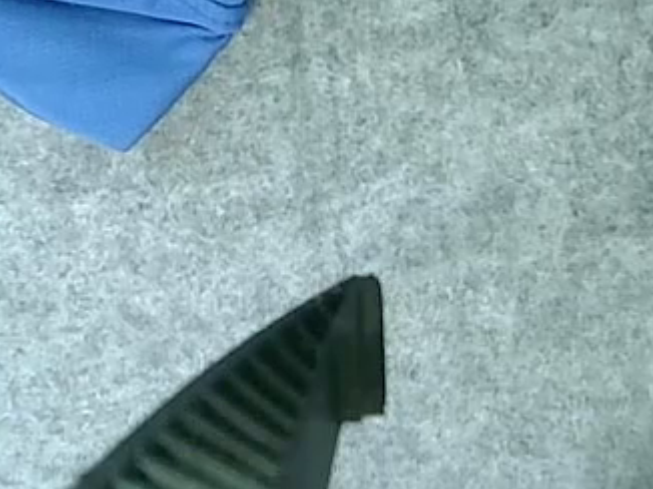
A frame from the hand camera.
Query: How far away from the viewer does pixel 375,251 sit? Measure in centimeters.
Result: It's roughly 21.7cm from the lens.
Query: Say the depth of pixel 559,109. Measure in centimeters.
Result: It's roughly 19.8cm from the lens.
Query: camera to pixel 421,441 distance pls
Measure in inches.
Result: It's 9.2in away.
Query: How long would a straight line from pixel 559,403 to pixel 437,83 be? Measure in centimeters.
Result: That's roughly 8.6cm.
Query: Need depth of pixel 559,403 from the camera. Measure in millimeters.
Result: Approximately 225mm.
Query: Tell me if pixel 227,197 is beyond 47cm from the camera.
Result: nope
